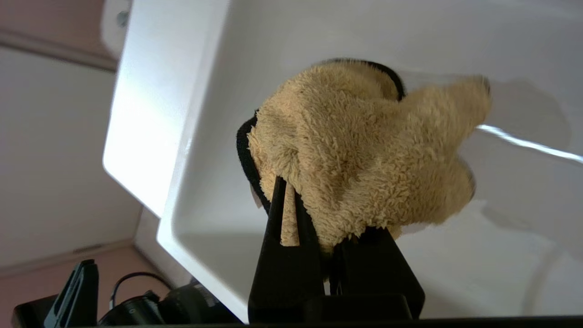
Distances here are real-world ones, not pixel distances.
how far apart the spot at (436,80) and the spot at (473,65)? 0.028 m
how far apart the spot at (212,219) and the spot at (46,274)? 1.796 m
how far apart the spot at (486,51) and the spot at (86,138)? 1.647 m
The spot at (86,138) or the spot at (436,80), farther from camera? The spot at (86,138)
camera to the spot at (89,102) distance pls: 1.352 m
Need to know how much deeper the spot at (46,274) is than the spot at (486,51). 1.293 m
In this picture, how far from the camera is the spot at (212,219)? 0.291 m
